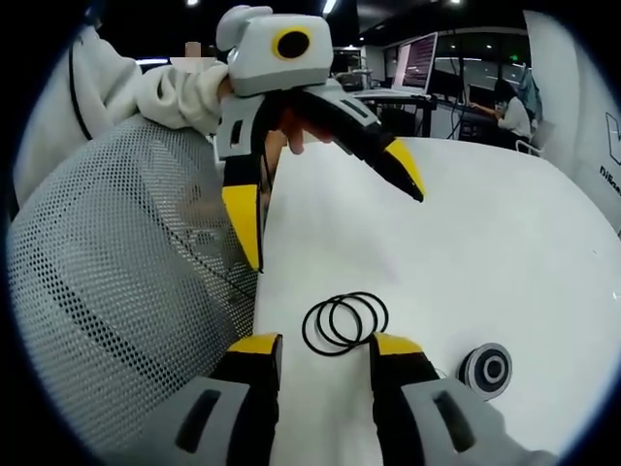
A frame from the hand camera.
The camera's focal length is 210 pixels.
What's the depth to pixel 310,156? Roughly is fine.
approximately 39 cm
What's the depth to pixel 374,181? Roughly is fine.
approximately 29 cm
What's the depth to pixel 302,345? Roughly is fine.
approximately 13 cm
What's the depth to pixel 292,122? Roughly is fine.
approximately 17 cm
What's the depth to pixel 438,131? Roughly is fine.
approximately 165 cm
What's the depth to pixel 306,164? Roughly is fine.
approximately 36 cm
